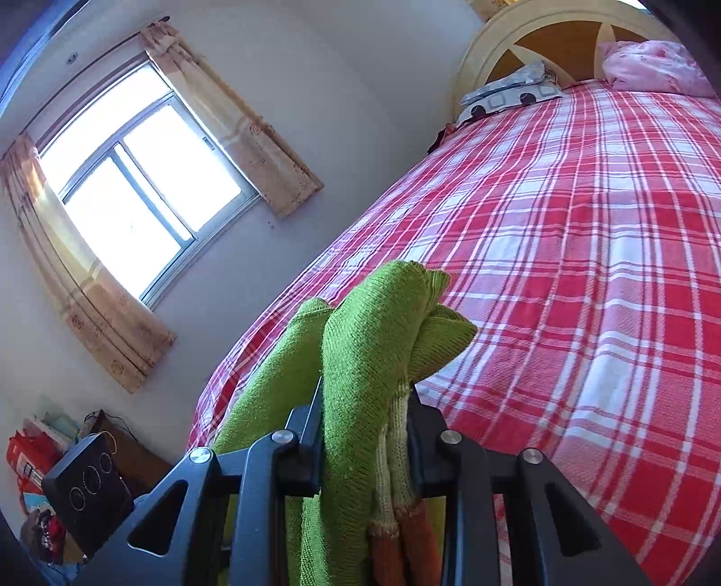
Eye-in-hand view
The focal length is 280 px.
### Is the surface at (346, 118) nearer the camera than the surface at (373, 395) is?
no

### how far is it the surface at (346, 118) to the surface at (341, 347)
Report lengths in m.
1.90 m

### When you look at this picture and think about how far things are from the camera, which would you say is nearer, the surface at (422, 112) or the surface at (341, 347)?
the surface at (341, 347)

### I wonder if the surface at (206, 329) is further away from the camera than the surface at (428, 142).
no

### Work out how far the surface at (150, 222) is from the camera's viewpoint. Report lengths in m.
1.12 m

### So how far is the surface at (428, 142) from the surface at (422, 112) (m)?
0.23 m

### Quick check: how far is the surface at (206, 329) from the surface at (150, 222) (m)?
0.69 m

